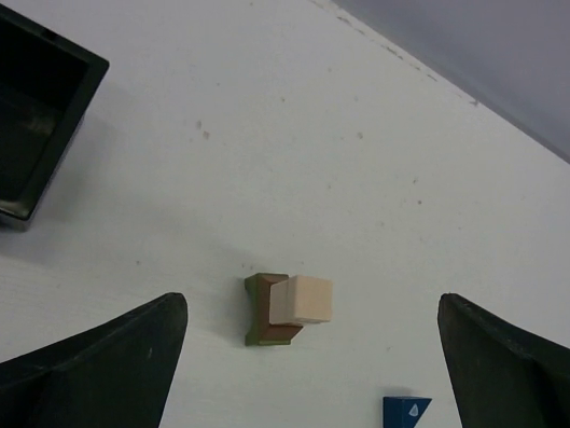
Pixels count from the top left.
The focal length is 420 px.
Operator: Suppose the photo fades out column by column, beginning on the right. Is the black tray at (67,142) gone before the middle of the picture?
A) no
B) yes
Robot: A
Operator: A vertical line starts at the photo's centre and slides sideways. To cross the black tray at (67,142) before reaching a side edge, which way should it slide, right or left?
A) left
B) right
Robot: A
